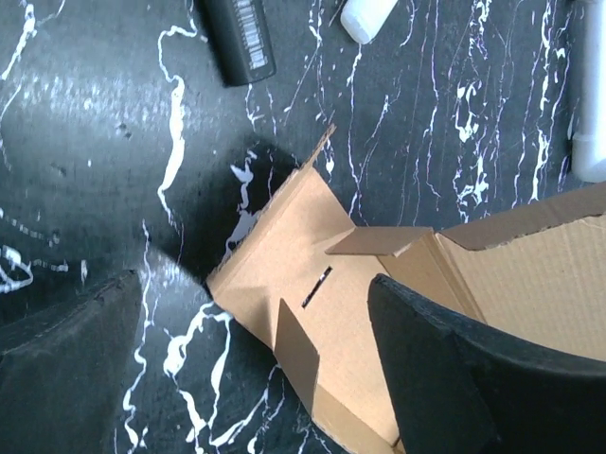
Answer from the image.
(1) Suppose the robot wants the box near 569,250 to leave its view as fast as possible. Should it rotate the camera left or right?
Solution: left
(2) Suppose I mirror this picture across its horizontal axis. Would the box near 569,250 then appear on the left or right?
Solution: right
